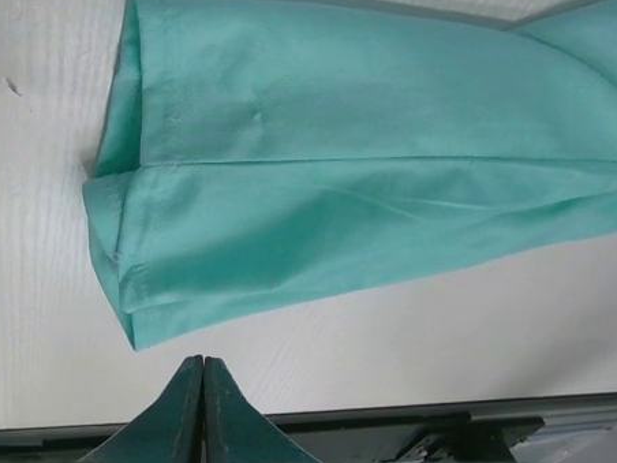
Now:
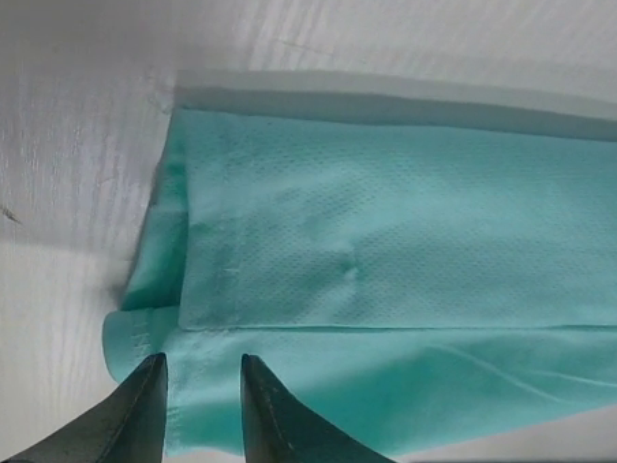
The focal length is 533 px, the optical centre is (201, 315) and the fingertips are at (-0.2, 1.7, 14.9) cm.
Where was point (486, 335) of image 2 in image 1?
[361, 171]
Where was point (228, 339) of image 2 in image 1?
[177, 176]
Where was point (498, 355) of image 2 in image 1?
[373, 189]
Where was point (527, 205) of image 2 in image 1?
[366, 57]
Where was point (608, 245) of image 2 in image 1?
[419, 83]
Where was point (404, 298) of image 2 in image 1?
[296, 133]
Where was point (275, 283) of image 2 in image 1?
[205, 129]
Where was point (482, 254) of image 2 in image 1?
[343, 96]
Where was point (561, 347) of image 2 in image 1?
[413, 178]
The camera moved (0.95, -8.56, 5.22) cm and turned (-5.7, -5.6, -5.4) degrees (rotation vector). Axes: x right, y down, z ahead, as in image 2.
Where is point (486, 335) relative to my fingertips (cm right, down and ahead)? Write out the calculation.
Same point in image 1: (361, 171)
Lens distortion: small
Without the rotation = (361, 171) rotated by (5.7, 5.6, 5.4) degrees = (442, 125)
Parallax in y = 125 - 335 = -210 px
Pixels from centre = 125 - 315 = -190 px
Depth = (focal length · move down - pixels from centre · move ahead) / parallax = (533 · (-8.56) - (-190) · 5.22) / (-210) = (-4562.48 - (-991.8)) / (-210) = -3570.68 / (-210) = 17.0 cm
Right of the camera = (x - centre x) · depth / focal length = (486 - 201) · 17.0 / 533 = 9.1 cm
Down from the camera = (y - centre y) · depth / focal length = (335 - 315) · 17.0 / 533 = 0.6 cm
Offset = (right, down, depth) - fingertips = (9.1, 0.6, 17.0) - (-0.2, 1.7, 14.9) = (9.3, -1.1, 2.1) cm
If I closed now, would that point be between the fingertips? no
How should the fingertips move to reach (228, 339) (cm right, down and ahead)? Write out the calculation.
Same point in image 1: (177, 176)
Lens distortion: small
Without the rotation = (177, 176) rotated by (5.7, 5.6, 5.4) degrees = (245, 118)
Parallax in y = 118 - 339 = -221 px
Pixels from centre = 118 - 315 = -197 px
Depth = (focal length · move down - pixels from centre · move ahead) / parallax = (533 · (-8.56) - (-197) · 5.22) / (-221) = (-4562.48 - (-1028.34)) / (-221) = -3534.14 / (-221) = 16.0 cm
Right of the camera = (x - centre x) · depth / focal length = (228 - 201) · 16.0 / 533 = 0.8 cm
Down from the camera = (y - centre y) · depth / focal length = (339 - 315) · 16.0 / 533 = 0.7 cm
Offset = (right, down, depth) - fingertips = (0.8, 0.7, 16.0) - (-0.2, 1.7, 14.9) = (1.0, -1.0, 1.1) cm
If I closed now, would that point be between the fingertips? maybe
